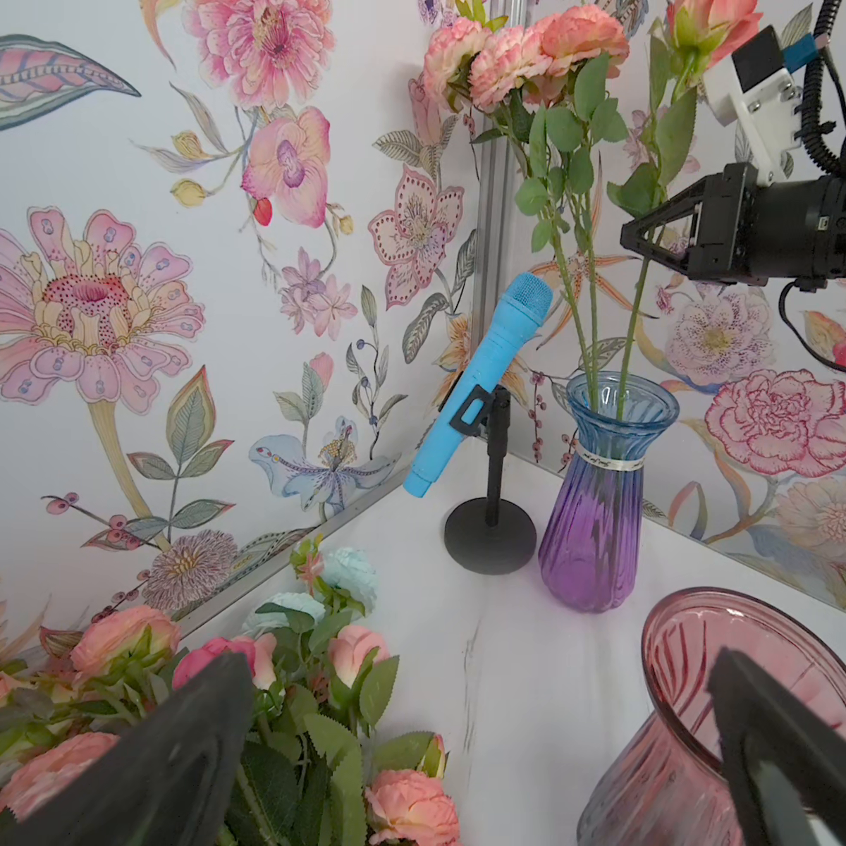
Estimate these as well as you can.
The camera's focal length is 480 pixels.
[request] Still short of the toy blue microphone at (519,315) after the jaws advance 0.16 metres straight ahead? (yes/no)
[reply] Yes
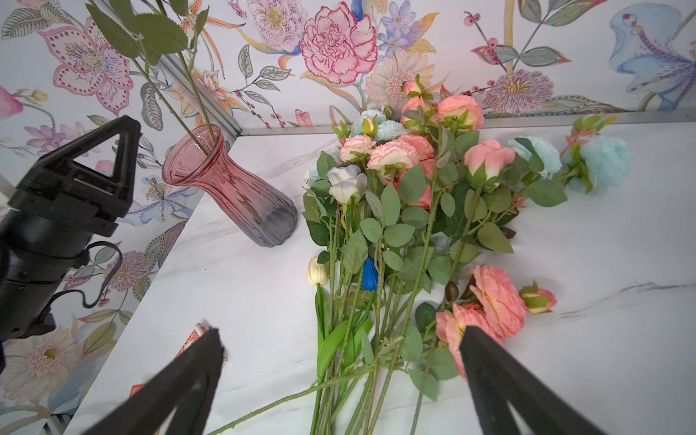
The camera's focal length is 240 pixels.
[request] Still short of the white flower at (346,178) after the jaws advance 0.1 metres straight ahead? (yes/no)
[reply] Yes
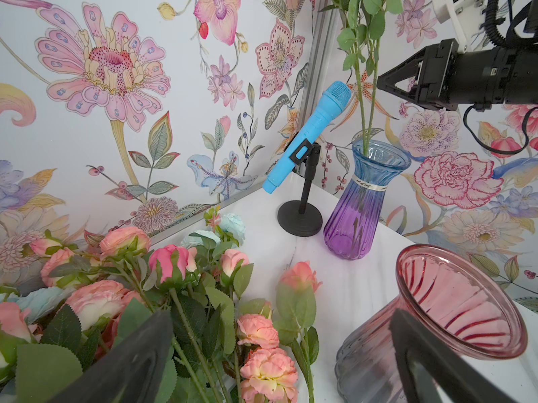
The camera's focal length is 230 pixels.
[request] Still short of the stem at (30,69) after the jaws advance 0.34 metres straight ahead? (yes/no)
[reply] No
